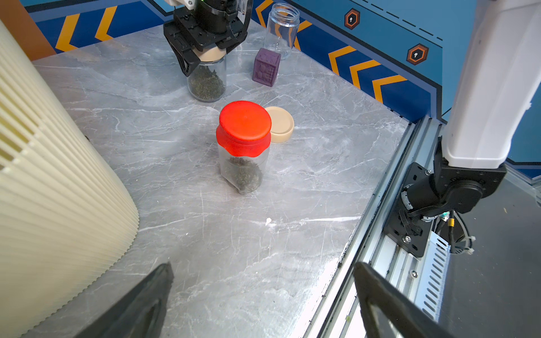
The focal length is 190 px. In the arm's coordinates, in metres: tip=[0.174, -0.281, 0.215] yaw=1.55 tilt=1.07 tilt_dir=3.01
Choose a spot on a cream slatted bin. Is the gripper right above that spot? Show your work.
Cream slatted bin: pixel (70, 216)
Spot straight below the gripper: (238, 291)
Gap right in the image ≈ -0.144 m
Gap up in the image ≈ 0.042 m
Image right, in the arm's axes = (cos(yaw), sin(yaw)) = (cos(1.55), sin(1.55)) = (0.021, 1.000)
Image up, in the arm's axes = (-sin(yaw), cos(yaw)) = (-1.000, 0.021)
Move = gap right × image right + gap up × image up = -0.144 × (0.021, 1.000) + 0.042 × (-1.000, 0.021) = (-0.045, -0.143) m
Target = tip + move = (0.174, -0.281) + (-0.045, -0.143) = (0.129, -0.424) m
Length of the move = √((-0.045)² + (-0.143)²) = 0.150 m
Lined up (within 0.02 m)? 0.150 ≥ 0.02, so no
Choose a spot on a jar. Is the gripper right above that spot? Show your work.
Jar: pixel (243, 130)
Spot straight below the gripper: (238, 291)
Gap right in the image ≈ -0.013 m (measured in the arm's xy plane; from this camera angle, the point appears right of the landing spot)
Gap up in the image ≈ 0.147 m
Image right, in the arm's axes = (cos(yaw), sin(yaw)) = (cos(1.55), sin(1.55)) = (0.021, 1.000)
Image up, in the arm's axes = (-sin(yaw), cos(yaw)) = (-1.000, 0.021)
Move = gap right × image right + gap up × image up = -0.013 × (0.021, 1.000) + 0.147 × (-1.000, 0.021) = (-0.147, -0.010) m
Target = tip + move = (0.174, -0.281) + (-0.147, -0.010) = (0.027, -0.291) m
Length of the move = √((-0.147)² + (-0.010)²) = 0.147 m
Lined up (within 0.02 m)? 0.147 ≥ 0.02, so no
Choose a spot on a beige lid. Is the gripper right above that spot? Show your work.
Beige lid: pixel (280, 116)
Spot straight below the gripper: (238, 291)
Gap right in the image ≈ 0.070 m
Gap up in the image ≈ 0.303 m
Image right, in the arm's axes = (cos(yaw), sin(yaw)) = (cos(1.55), sin(1.55)) = (0.021, 1.000)
Image up, in the arm's axes = (-sin(yaw), cos(yaw)) = (-1.000, 0.021)
Move = gap right × image right + gap up × image up = 0.070 × (0.021, 1.000) + 0.303 × (-1.000, 0.021) = (-0.302, 0.076) m
Target = tip + move = (0.174, -0.281) + (-0.302, 0.076) = (-0.128, -0.205) m
Length of the move = √((-0.302)² + 0.076²) = 0.311 m
Lined up (within 0.02 m)? 0.311 ≥ 0.02, so no
